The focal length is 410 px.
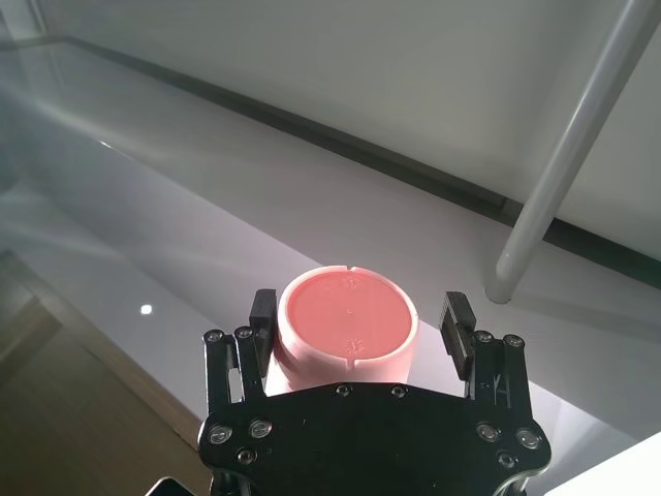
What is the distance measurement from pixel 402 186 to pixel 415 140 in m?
0.127

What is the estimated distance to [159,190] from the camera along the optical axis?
105.4 centimetres

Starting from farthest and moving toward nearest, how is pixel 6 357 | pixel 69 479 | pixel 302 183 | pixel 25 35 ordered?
pixel 25 35 > pixel 6 357 > pixel 69 479 > pixel 302 183

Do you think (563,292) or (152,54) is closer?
(563,292)

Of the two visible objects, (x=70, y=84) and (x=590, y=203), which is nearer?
(x=590, y=203)

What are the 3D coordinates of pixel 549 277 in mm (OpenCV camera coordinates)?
(435, 50, 811)

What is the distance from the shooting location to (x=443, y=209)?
38.06 inches

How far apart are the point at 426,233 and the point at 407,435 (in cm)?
80.7

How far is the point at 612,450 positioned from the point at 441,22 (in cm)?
78.3

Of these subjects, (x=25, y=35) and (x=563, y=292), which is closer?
(x=563, y=292)

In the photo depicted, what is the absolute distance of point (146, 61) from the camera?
145.1 cm

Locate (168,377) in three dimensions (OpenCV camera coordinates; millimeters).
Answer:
(-499, 380, 1232)

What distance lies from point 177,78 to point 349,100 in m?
0.737

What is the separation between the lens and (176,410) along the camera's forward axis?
46.39 inches

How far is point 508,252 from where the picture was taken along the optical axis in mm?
696

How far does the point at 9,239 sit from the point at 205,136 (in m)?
1.133

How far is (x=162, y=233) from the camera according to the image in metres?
1.186

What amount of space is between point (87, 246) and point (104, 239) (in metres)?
0.128

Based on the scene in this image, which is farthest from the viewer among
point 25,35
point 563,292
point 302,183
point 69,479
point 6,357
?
point 25,35

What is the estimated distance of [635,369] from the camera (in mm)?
658

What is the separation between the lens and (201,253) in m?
1.097

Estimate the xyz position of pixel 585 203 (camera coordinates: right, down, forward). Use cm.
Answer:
(49.3, -9.7, 78.9)

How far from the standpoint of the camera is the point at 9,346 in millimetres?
1352
